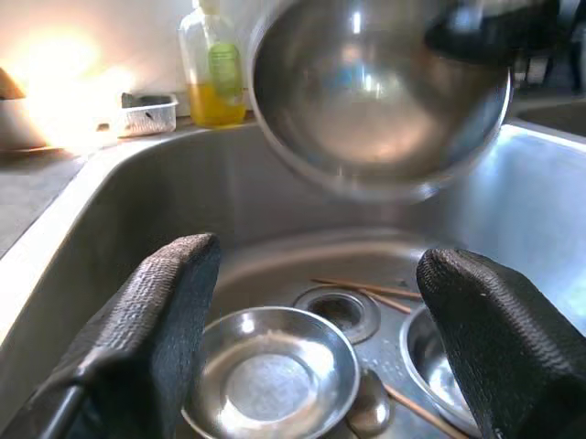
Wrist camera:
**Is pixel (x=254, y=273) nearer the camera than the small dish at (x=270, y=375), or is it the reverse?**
the small dish at (x=270, y=375)

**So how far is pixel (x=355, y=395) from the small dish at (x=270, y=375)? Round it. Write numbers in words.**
four inches

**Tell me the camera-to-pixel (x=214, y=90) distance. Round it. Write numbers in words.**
seventeen inches

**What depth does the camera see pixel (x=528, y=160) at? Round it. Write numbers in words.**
sixteen inches

